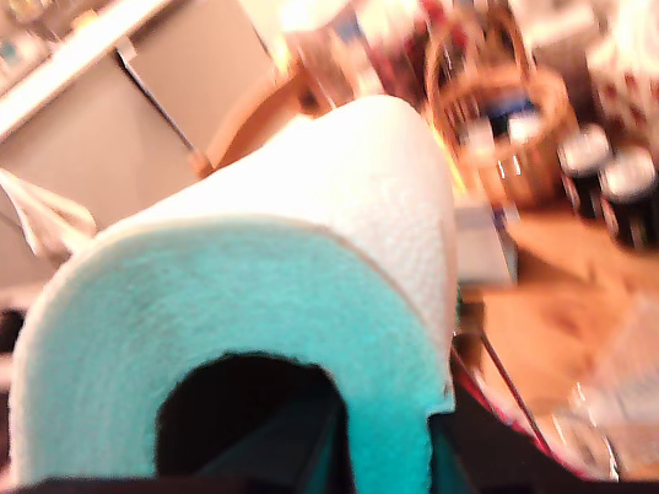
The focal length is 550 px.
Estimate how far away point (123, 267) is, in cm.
9.5
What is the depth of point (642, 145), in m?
0.78
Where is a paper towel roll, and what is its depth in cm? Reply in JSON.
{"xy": [308, 253], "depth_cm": 9.3}
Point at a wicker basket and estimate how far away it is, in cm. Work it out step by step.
Pixel: (520, 176)
Edges: (444, 139), (559, 77)
Span in pixels = sqrt((559 - 444)**2 + (139 - 77)**2) = 131 px
Actual span ~ 18.2 cm
Depth = focal length * actual span / span in pixels = 550 * 18.2 / 131 = 76.4 cm
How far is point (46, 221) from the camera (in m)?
1.84
